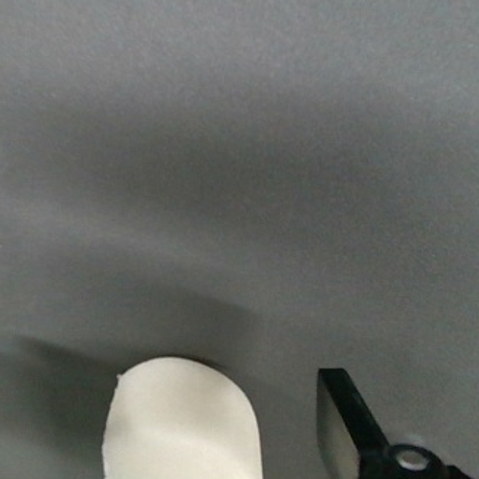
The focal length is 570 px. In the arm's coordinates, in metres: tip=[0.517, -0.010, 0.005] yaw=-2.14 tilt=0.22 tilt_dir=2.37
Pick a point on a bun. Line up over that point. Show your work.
Bun: at (184, 450)
Spot straight below the gripper: (154, 408)
Gap right in the picture: about 0.010 m
Gap up in the picture: about 0.004 m
Picture right, in the arm's axes = (cos(yaw), sin(yaw)) = (cos(-2.14), sin(-2.14)) = (-0.539, -0.842)
Picture up, in the arm's axes = (-sin(yaw), cos(yaw)) = (0.842, -0.539)
Move = gap right * picture right + gap up * picture up = 0.010 * (-0.539, -0.842) + 0.004 * (0.842, -0.539) = (-0.002, -0.011) m
Goal = tip + move = (0.517, -0.010) + (-0.002, -0.011) = (0.515, -0.021) m
Length of the move = sqrt((-0.002)^2 + (-0.011)^2) = 0.011 m
Lined up before moving (within 0.02 m)? 0.011 < 0.02, so yes
